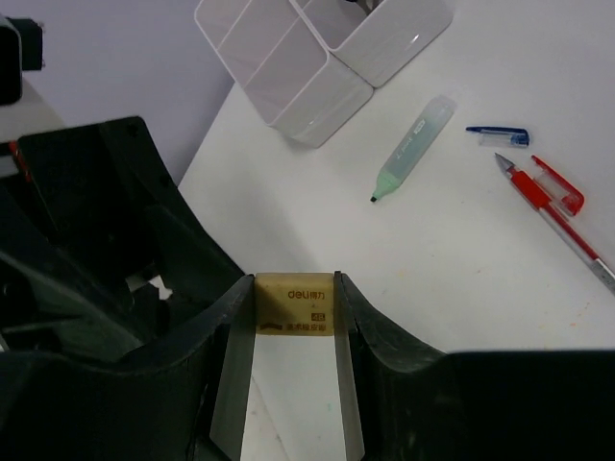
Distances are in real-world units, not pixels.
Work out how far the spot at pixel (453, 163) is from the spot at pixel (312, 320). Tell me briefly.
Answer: Around 21.6 centimetres.
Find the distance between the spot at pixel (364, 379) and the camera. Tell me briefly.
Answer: That's 7.3 centimetres.
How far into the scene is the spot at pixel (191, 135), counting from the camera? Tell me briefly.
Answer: 64.3 centimetres.
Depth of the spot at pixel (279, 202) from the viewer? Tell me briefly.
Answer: That's 45.5 centimetres.
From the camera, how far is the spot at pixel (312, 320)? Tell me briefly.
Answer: About 14.5 centimetres.
